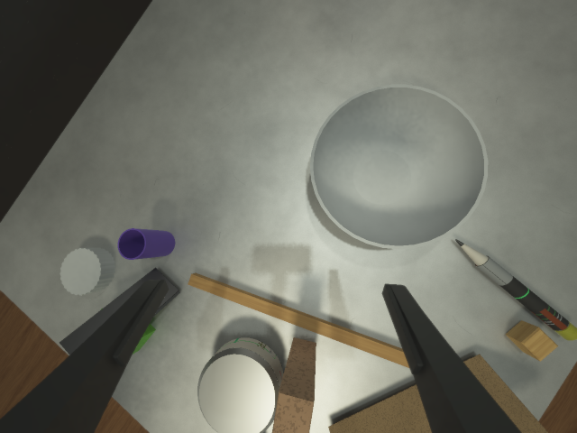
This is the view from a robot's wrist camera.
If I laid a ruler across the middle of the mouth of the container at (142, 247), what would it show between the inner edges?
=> about 2.9 centimetres
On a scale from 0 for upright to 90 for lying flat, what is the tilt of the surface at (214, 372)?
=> about 90°
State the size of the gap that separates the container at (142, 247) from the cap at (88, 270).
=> about 5.3 centimetres
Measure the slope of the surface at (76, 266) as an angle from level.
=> about 0°
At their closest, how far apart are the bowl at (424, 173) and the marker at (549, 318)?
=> about 3.4 centimetres
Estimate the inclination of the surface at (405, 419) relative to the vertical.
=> about 46°
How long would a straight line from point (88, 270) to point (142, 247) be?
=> about 7.1 centimetres
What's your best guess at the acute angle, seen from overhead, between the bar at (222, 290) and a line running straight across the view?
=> about 18°
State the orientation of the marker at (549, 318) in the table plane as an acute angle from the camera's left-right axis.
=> about 43°
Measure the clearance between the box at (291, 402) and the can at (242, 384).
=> about 0.4 centimetres
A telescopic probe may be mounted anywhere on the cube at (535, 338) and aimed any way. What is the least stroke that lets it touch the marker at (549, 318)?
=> about 1.1 centimetres
